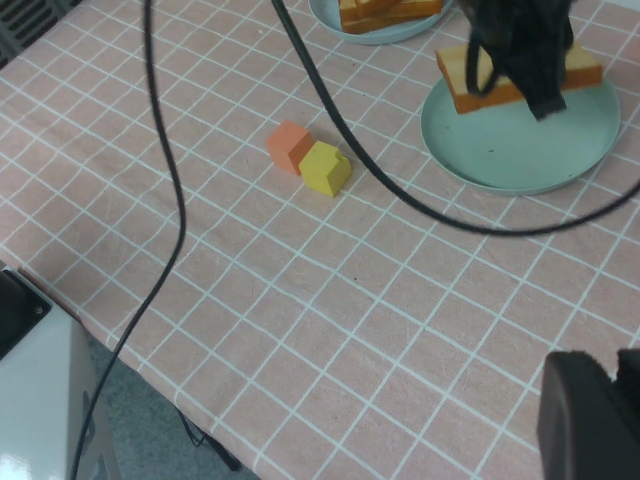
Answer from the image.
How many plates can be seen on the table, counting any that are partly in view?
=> Two plates
What depth would a depth sensor at the camera report for the blue-grey plate near (382, 35)?
=> 0.703m
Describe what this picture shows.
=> A table with a pink and white checked cloth holds an orange block, a yellow block and two pale blue-green plates with bread-like slices on them, with black cables and a dark gripper in front.
which is nearer, the point at (417, 359) or the point at (561, 108)
=> the point at (561, 108)
distance from camera to the point at (13, 350)?
=> 0.591m
